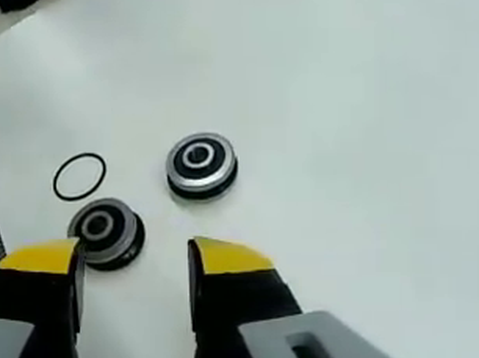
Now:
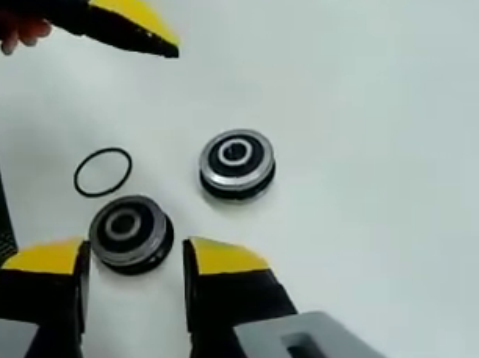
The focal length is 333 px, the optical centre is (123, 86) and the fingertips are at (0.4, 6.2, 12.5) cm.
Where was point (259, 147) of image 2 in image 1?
[220, 149]
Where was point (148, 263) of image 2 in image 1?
[121, 260]
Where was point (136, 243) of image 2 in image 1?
[110, 242]
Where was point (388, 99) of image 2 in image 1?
[352, 96]
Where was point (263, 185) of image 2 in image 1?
[226, 184]
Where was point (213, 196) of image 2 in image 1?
[180, 196]
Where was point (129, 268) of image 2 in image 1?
[103, 265]
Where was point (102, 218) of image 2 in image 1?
[79, 219]
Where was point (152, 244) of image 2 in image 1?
[124, 243]
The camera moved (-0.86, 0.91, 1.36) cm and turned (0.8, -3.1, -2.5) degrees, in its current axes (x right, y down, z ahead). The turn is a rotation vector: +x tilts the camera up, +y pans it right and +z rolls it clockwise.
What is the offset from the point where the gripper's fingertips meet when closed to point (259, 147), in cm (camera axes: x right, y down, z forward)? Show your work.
Same point in image 1: (220, 149)
Lens distortion: too large to triangulate
Estimated depth ≈ 16.8 cm
Right of the camera ≈ 7.3 cm
Down from the camera ≈ 3.3 cm
From the fingertips = (right, down, depth) - fingertips = (7.3, 3.3, 16.8) - (0.4, 6.2, 12.5) = (6.9, -2.9, 4.3) cm
Would closing now pinch that exact spot? no
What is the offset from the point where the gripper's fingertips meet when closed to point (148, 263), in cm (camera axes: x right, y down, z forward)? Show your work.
Same point in image 1: (121, 260)
Lens distortion: too large to triangulate
Estimated depth ≈ 14.6 cm
Right of the camera ≈ 1.2 cm
Down from the camera ≈ 8.6 cm
From the fingertips = (right, down, depth) - fingertips = (1.2, 8.6, 14.6) - (0.4, 6.2, 12.5) = (0.8, 2.4, 2.1) cm
Would closing now pinch that exact spot? no
